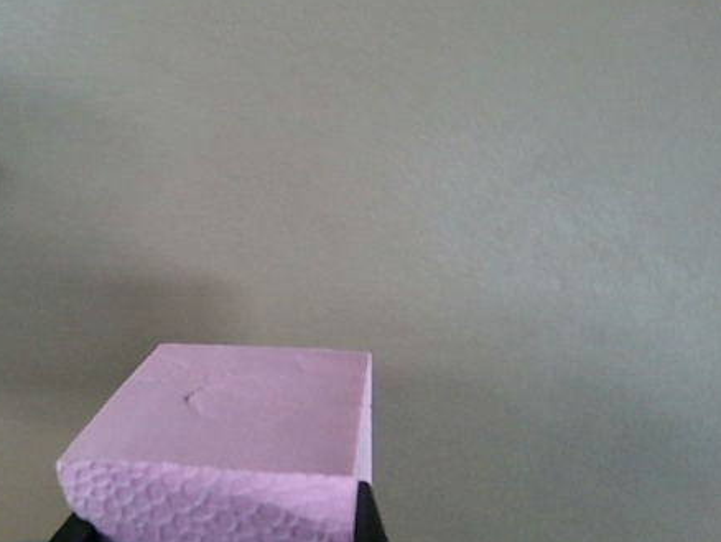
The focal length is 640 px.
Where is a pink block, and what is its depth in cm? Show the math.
Location: (218, 471)
Edge pixels: (74, 511), (353, 511)
Span in pixels = 353 − 74 = 279 px
Real span ≈ 5.6 cm
Distance from the camera = focal length × real span ÷ span in pixels = 640 × 5.6 ÷ 279 = 12.8 cm
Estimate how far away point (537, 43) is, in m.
0.254
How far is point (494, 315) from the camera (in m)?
0.275
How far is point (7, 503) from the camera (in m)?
0.285
